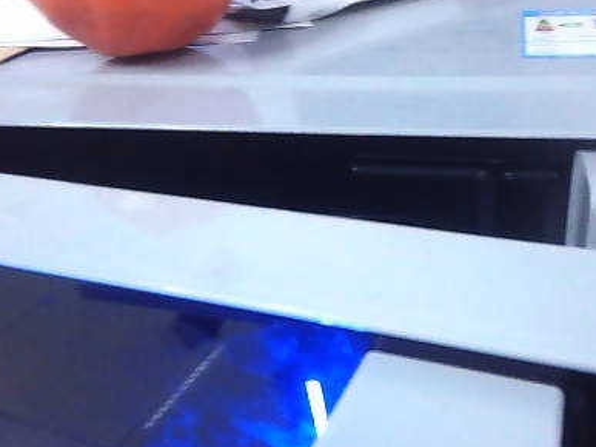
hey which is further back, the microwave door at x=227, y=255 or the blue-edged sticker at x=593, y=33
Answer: The blue-edged sticker
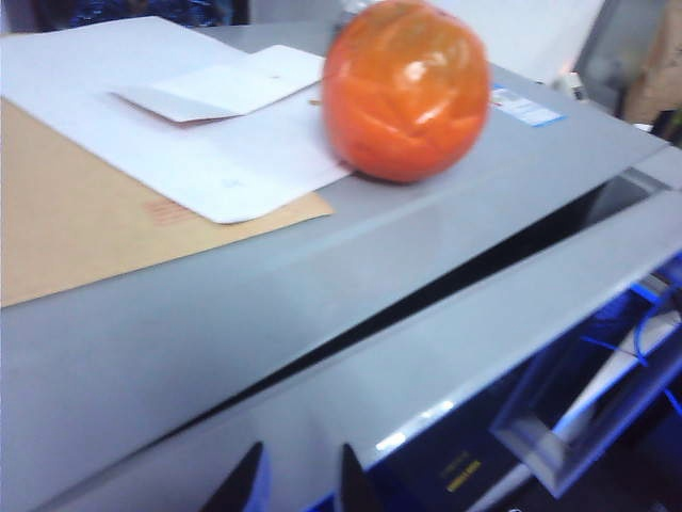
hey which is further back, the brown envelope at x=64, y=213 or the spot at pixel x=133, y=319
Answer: The brown envelope at x=64, y=213
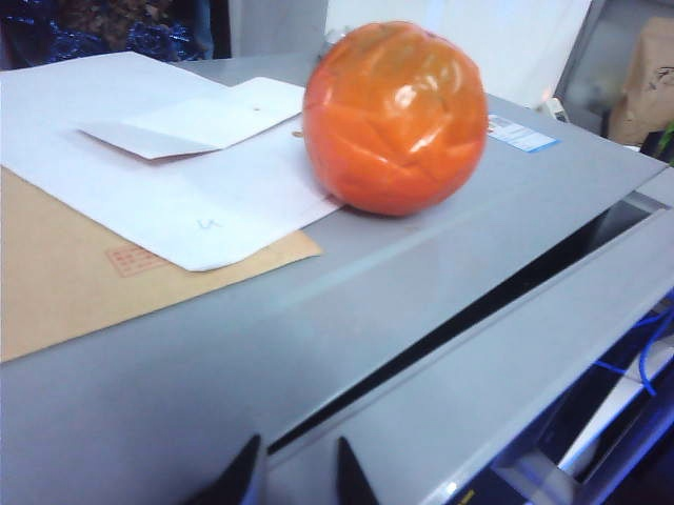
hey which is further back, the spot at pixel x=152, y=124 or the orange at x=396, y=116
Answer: The spot at pixel x=152, y=124
